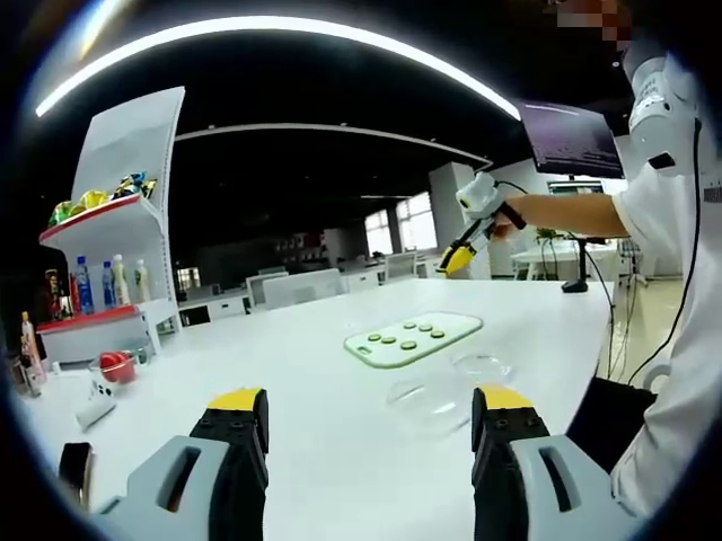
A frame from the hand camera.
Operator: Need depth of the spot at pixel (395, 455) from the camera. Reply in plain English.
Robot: The spot at pixel (395, 455) appears at a camera distance of 17.5 centimetres.
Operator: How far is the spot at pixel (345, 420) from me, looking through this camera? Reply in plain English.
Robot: In this image, the depth of the spot at pixel (345, 420) is roughly 24.2 centimetres.
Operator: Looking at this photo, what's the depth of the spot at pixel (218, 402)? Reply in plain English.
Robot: From where the picture was taken, the spot at pixel (218, 402) is about 8.1 centimetres away.
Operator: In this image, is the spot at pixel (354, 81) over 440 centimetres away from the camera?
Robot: nope
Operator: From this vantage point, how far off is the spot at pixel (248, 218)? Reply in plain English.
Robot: The distance from the camera to the spot at pixel (248, 218) is 379.7 centimetres.
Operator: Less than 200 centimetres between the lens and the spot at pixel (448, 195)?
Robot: nope
